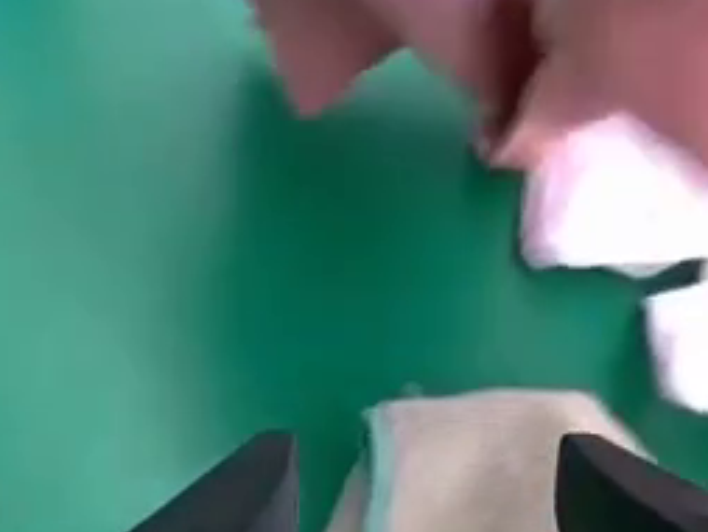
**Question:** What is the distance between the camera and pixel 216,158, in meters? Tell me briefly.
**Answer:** The depth of pixel 216,158 is 0.381 m.

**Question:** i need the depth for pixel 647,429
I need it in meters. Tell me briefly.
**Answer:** The distance from the camera to pixel 647,429 is 0.346 m.

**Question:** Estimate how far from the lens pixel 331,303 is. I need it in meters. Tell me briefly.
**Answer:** The camera is separated from pixel 331,303 by 0.350 m.

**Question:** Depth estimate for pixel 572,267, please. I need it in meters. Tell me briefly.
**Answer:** Along the camera's viewing axis, pixel 572,267 is 0.388 m out.

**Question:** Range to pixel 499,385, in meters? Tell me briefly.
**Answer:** The camera's distance to pixel 499,385 comes out to 0.344 m.

